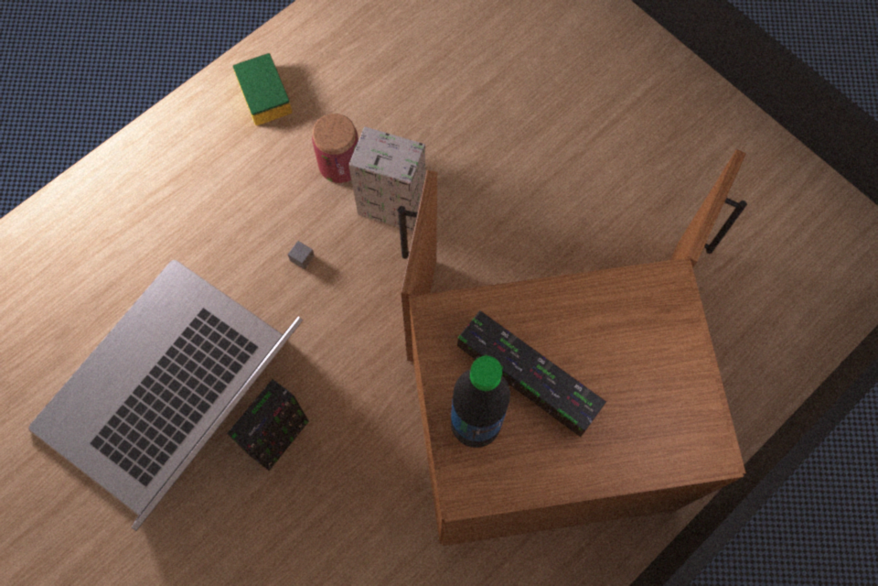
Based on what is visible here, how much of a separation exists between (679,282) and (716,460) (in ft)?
0.733

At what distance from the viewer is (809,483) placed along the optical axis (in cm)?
223.7

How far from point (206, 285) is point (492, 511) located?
653mm

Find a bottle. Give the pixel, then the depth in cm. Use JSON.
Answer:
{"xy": [479, 403], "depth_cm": 94.3}

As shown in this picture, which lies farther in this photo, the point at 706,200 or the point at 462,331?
the point at 706,200

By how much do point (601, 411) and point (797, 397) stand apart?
488 millimetres

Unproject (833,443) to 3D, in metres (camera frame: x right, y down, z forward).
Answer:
(0.957, 0.365, 2.271)

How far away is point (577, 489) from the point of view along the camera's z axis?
108.4 centimetres

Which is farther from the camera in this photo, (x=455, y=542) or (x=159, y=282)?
(x=159, y=282)

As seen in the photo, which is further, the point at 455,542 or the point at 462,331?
the point at 455,542

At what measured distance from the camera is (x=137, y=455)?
1394 mm

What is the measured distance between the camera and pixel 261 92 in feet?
5.175

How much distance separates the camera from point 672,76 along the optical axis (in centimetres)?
164.0

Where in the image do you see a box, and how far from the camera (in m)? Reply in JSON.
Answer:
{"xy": [387, 176], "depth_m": 1.375}

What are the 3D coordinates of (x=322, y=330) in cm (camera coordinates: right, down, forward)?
(-18.4, 6.0, 147.6)

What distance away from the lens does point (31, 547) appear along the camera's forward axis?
4.465ft

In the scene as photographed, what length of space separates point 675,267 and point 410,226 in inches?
19.31

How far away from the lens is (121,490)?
54.24 inches

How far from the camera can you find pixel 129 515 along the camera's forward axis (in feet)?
4.517
